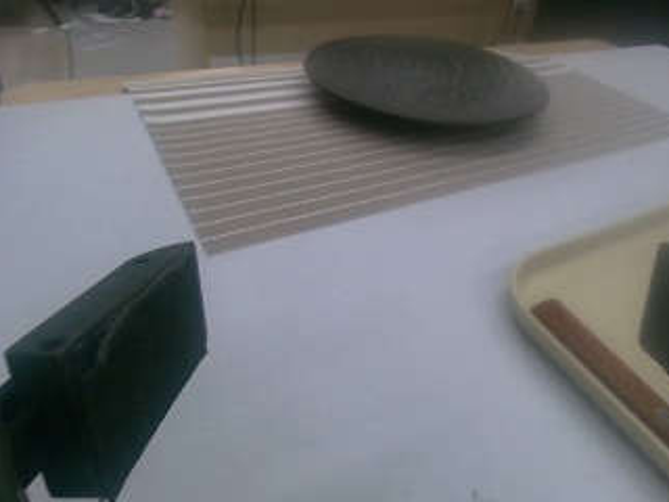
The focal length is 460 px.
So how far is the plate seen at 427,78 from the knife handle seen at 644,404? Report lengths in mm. 338 millimetres.
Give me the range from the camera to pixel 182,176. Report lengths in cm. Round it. 28 centimetres.
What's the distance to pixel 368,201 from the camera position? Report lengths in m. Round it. 0.27 metres.
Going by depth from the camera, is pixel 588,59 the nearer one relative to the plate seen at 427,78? No.
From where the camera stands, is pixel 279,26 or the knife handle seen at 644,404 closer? The knife handle seen at 644,404.
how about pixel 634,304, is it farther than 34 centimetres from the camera No.
